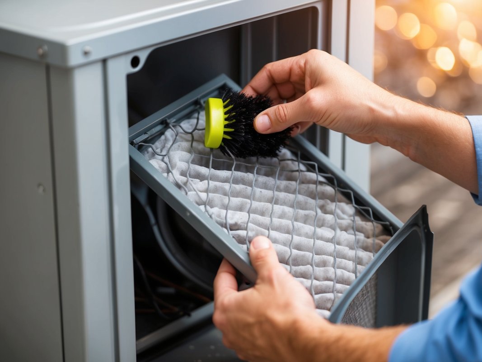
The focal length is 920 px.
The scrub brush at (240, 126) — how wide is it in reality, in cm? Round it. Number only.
7
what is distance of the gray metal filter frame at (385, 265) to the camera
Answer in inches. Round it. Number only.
40
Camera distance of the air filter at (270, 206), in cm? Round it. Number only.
97
